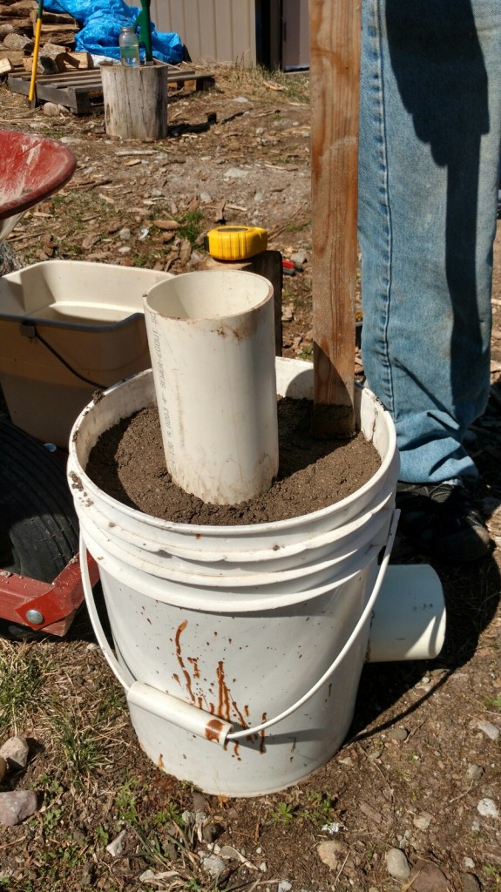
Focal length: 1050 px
The true width of the black shoe at (442, 521) is 9.3 centimetres.
The true width of the white five gallon bucket at (236, 611) is 25.1 centimetres.
The true width of the vertical pvc pipe at (216, 381) is 10.5 centimetres.
Judging from the image, the white five gallon bucket at (236, 611) is about 38.5 centimetres long.
The estimated depth of the white five gallon bucket at (236, 611) from the camera is 86.7 centimetres.
From the black shoe at (442, 521) to the white five gallon bucket at (236, 611) it is 52.4 centimetres.
